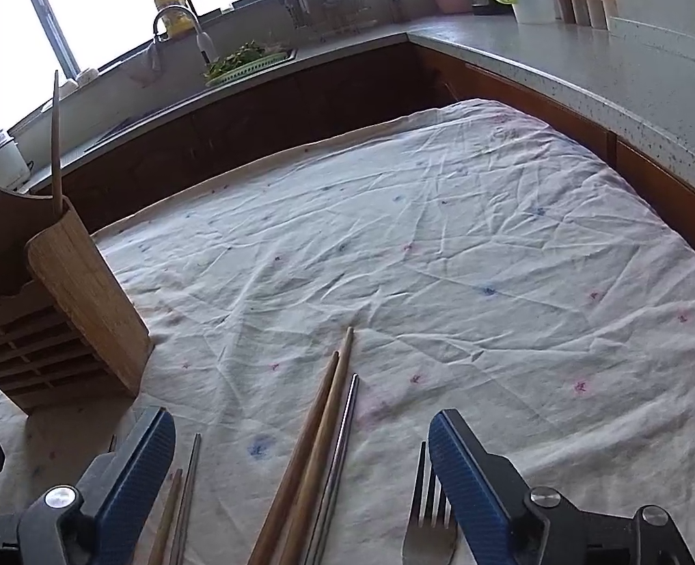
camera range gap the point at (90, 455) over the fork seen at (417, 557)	9 centimetres
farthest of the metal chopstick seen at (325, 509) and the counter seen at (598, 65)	the counter
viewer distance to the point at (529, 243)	29 centimetres
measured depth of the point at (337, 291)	31 centimetres
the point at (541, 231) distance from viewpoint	30 centimetres
